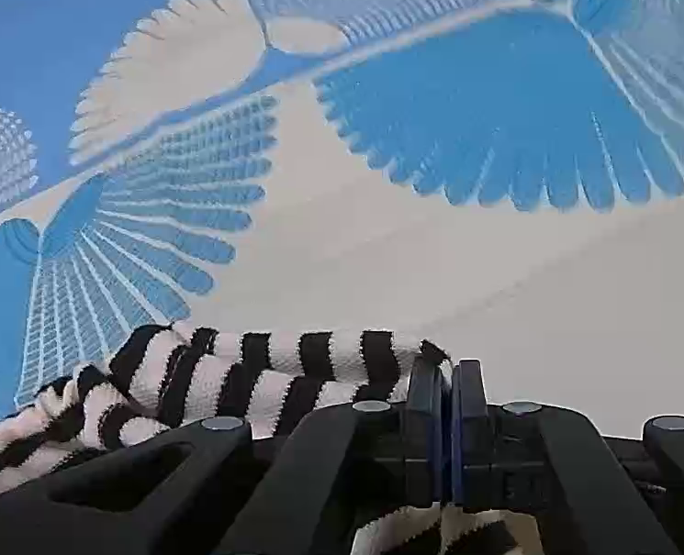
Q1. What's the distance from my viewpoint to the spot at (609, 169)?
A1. 267 mm

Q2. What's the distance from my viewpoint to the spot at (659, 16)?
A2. 308 mm

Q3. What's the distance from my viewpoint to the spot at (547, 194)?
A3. 269 mm

